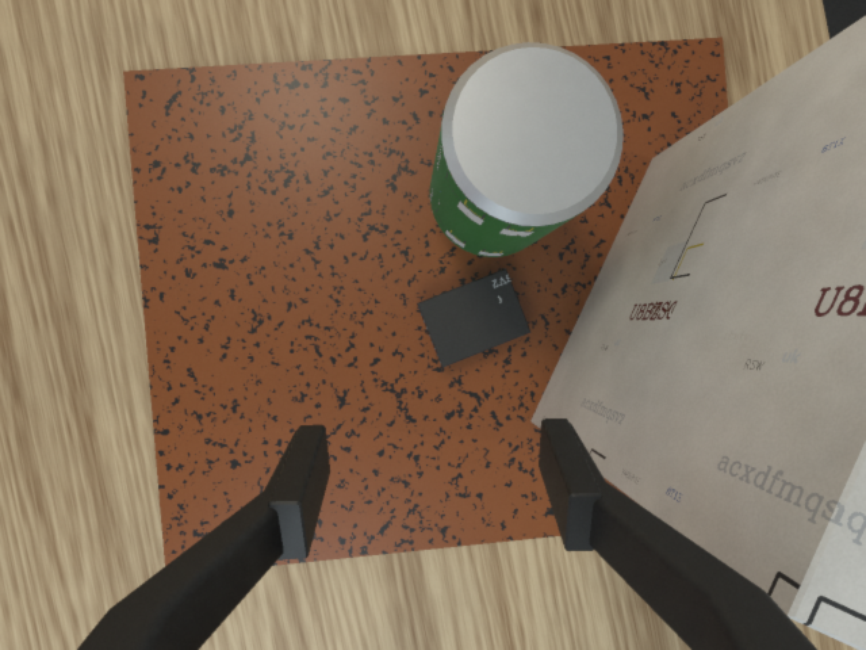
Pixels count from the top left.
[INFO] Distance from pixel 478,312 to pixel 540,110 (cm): 12.6cm
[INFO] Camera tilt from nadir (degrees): 3 deg
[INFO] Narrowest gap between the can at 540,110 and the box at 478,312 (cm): 0.8cm
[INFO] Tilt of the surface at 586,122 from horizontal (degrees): 0 deg
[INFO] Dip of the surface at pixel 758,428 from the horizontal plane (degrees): 90 deg
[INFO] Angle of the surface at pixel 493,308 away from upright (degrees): 90 deg
